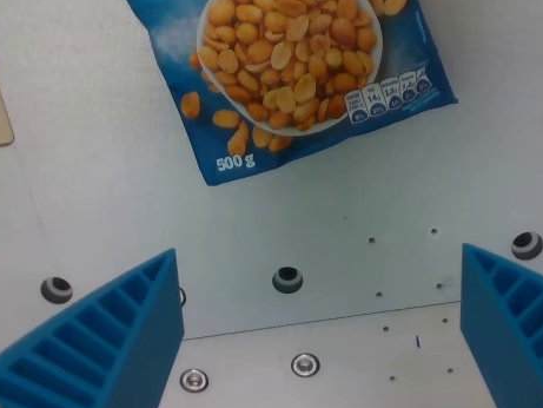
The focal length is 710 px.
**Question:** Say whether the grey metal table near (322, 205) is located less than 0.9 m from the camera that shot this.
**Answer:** Yes

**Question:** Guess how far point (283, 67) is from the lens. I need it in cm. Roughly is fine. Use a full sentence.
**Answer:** The depth of point (283, 67) is 37 cm.

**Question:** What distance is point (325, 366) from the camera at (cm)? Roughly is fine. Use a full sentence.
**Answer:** The distance between the lens and point (325, 366) is 50 cm.

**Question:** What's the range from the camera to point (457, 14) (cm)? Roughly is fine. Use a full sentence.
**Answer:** Seen from the camera, point (457, 14) lies at a depth of 39 cm.

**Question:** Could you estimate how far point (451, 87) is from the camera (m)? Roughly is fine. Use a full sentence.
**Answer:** Point (451, 87) sits 0.41 m from the camera.

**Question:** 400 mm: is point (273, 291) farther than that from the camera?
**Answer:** Yes

